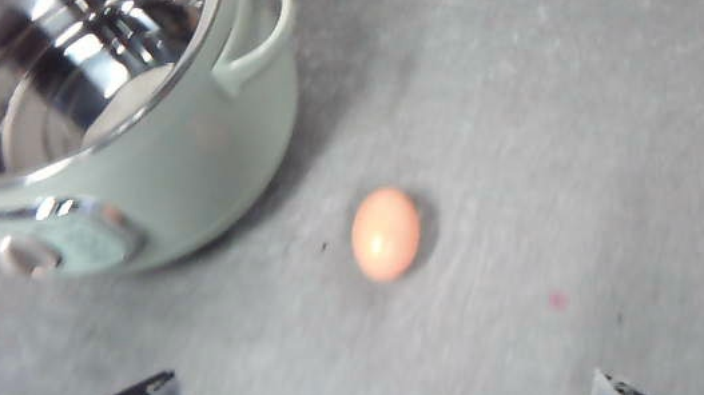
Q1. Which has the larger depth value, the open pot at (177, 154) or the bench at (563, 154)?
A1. The bench.

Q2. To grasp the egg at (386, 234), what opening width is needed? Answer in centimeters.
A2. 4.3 centimeters.

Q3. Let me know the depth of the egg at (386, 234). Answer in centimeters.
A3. 36.3 centimeters.

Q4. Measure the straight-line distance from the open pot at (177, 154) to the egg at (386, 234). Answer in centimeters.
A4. 12.6 centimeters.

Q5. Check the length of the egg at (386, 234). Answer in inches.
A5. 2.4 inches.

